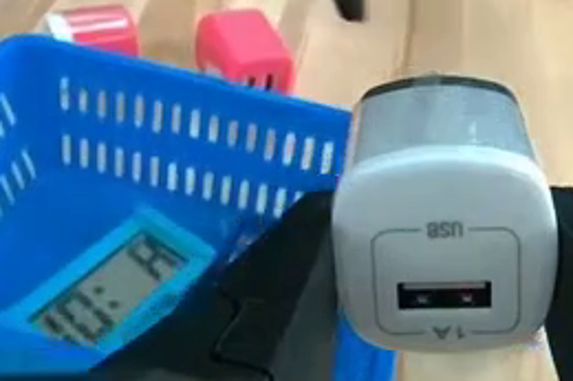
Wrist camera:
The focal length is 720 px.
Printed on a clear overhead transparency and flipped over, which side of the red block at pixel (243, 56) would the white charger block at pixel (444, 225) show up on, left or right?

left

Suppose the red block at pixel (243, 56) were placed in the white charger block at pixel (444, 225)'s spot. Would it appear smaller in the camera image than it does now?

no

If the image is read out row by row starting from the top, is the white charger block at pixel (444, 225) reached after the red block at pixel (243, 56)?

yes

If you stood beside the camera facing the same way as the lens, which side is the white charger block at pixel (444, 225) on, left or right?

right

